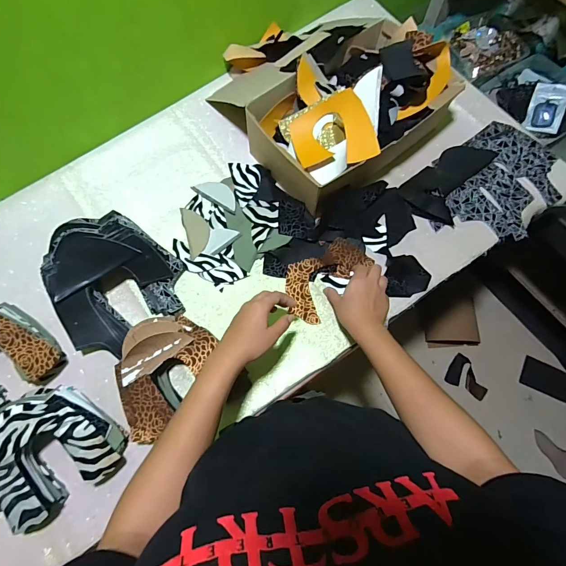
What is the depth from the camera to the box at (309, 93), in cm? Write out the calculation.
Edge pixels: (277, 183), (447, 43)
Physical size parallel to the image plane ≈ 39.8 cm
Apparent size = √((447 - 277)² + (183 - 43)²) = 220 px
Focal length ≈ 350 px
Distance = focal length · physical size / apparent size = 350 · 39.8 / 220 = 63.3 cm
